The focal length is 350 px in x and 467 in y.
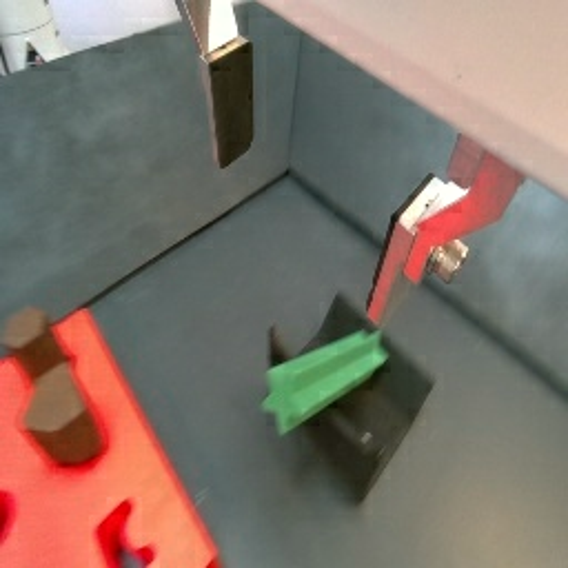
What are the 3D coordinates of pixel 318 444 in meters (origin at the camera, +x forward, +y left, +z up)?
(0.322, -0.038, -0.110)

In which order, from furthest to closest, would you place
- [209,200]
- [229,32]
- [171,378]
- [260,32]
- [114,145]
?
[260,32]
[209,200]
[114,145]
[171,378]
[229,32]

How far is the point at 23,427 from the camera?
0.230 metres

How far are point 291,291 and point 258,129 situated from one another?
219 millimetres

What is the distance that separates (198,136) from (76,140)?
153mm

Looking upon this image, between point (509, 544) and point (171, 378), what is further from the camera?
point (171, 378)

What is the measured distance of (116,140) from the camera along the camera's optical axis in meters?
0.434

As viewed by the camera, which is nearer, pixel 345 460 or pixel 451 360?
pixel 345 460

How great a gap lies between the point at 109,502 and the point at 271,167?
1.347ft

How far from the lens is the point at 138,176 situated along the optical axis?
44.6 cm

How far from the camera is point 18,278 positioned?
37.9cm

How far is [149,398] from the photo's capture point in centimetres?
35.5

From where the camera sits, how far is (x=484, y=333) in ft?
1.328

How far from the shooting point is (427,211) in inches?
3.87

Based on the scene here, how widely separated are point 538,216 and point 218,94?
40.8 centimetres

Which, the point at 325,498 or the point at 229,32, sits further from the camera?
the point at 325,498

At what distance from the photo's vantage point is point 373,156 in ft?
1.617

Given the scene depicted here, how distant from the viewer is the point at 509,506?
0.303 meters

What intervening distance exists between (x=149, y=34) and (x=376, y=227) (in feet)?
1.187

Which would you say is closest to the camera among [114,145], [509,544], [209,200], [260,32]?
[509,544]

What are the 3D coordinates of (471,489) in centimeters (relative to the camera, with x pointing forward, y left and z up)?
(31.0, -17.5, -13.7)

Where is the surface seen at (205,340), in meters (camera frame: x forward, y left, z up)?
(0.395, 0.082, -0.046)

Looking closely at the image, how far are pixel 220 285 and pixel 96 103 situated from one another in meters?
0.227
